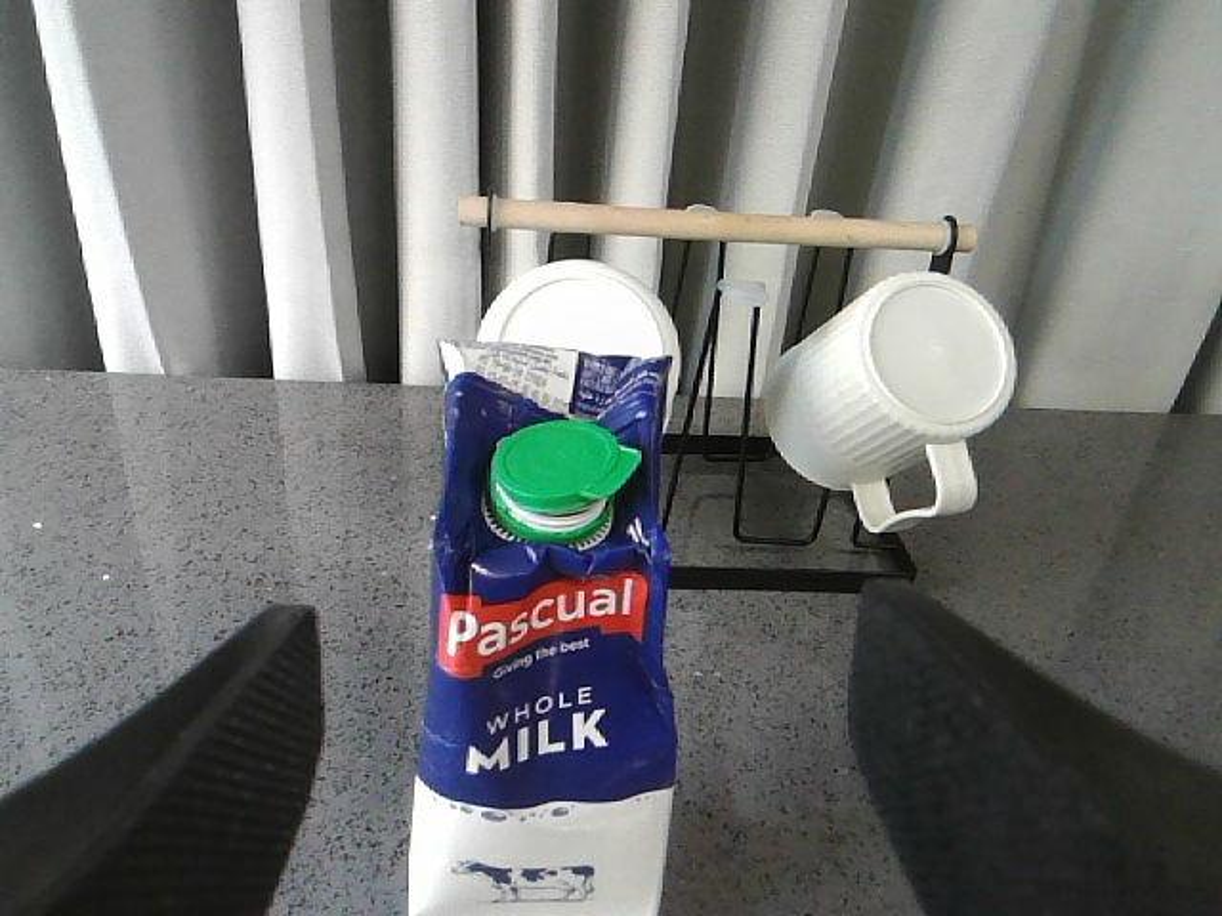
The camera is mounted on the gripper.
- Depth to the cup at column 888, row 390, please. Round it. Say it as you would aloud.
- thirty-nine centimetres
- Could you tell me whether the cup at column 888, row 390 would fit into a gap 8 centimetres wide? Yes or no?
- no
